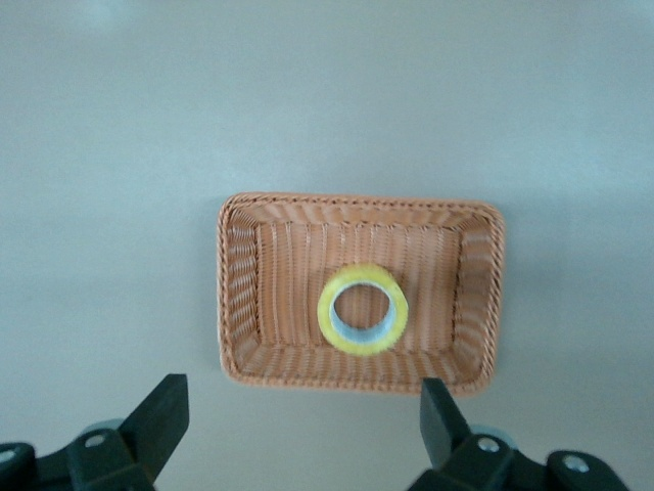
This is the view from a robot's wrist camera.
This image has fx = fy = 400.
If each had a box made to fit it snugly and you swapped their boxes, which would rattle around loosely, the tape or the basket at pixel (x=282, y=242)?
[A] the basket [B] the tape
B
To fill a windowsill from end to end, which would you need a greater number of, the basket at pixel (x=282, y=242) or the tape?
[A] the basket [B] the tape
B
